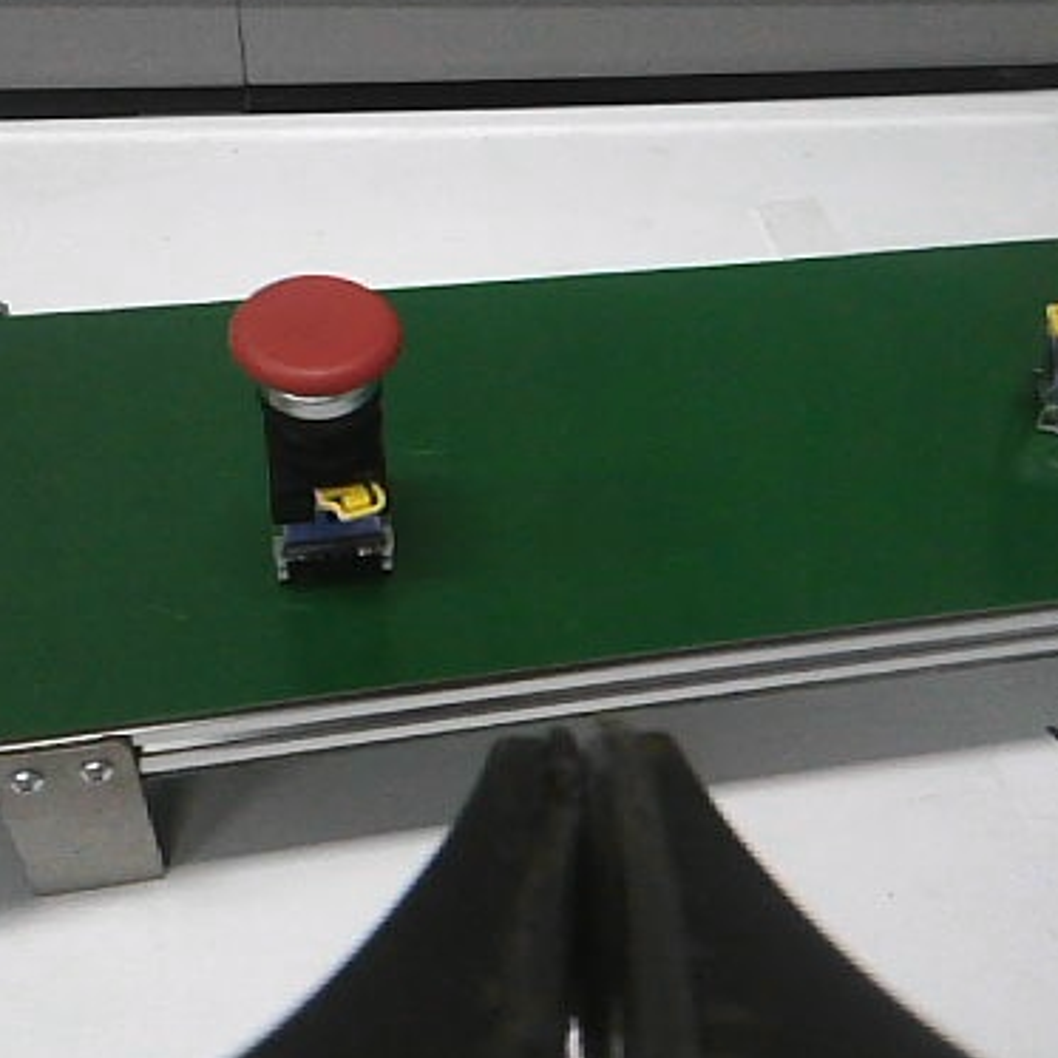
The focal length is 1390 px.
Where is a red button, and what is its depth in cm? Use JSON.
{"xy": [316, 336], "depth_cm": 31.7}
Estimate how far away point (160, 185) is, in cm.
56.7
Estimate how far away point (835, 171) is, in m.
0.617
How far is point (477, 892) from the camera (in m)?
0.090
